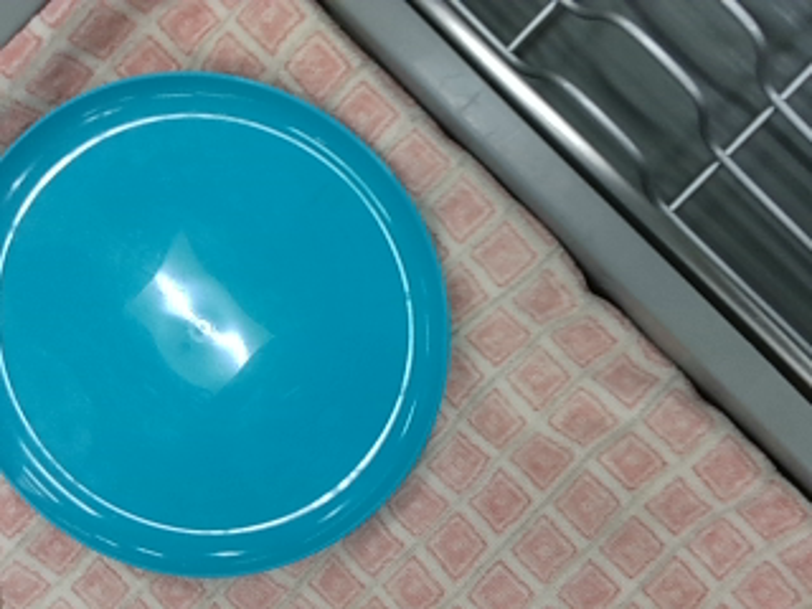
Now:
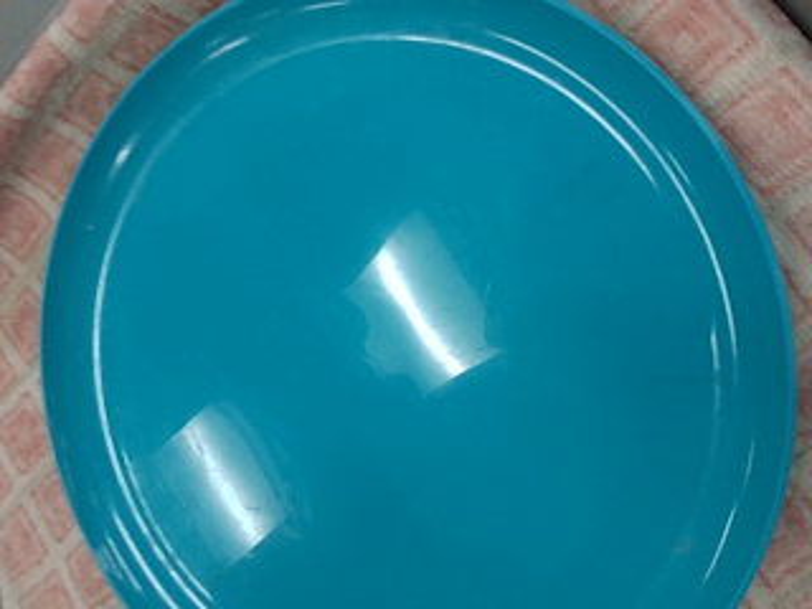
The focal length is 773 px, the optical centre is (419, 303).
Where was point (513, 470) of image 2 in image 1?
[302, 371]
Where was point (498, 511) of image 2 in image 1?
[296, 397]
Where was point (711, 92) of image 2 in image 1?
[380, 143]
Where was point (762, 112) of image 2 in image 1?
[407, 153]
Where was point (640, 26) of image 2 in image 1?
[338, 108]
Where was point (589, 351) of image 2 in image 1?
[337, 293]
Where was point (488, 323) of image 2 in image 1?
[275, 285]
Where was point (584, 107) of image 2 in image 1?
[315, 154]
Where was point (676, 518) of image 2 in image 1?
[394, 378]
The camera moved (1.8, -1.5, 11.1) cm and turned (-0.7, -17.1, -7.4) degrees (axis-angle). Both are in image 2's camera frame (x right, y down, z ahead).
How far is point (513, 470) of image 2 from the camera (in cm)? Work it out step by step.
In image 1: (302, 371)
Lens distortion: small
Without the rotation = (302, 371) rotated by (0.7, 17.1, 7.4) degrees = (527, 361)
Shift in y = 361 - 470 = -109 px
Pixels from centre = 361 - 303 = 58 px
Depth = (focal length · move down - pixels from centre · move ahead) / shift = (773 · (-1.5) - 58 · 11.1) / (-109) = (-1159.5 - 643.8) / (-109) = -1803.3 / (-109) = 16.5 cm
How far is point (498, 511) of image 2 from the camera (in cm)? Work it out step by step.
In image 1: (296, 397)
Lens distortion: small
Without the rotation = (296, 397) rotated by (0.7, 17.1, 7.4) degrees = (517, 385)
Shift in y = 385 - 511 = -126 px
Pixels from centre = 385 - 303 = 82 px
Depth = (focal length · move down - pixels from centre · move ahead) / shift = (773 · (-1.5) - 82 · 11.1) / (-126) = (-1159.5 - 910.2) / (-126) = -2069.7 / (-126) = 16.4 cm
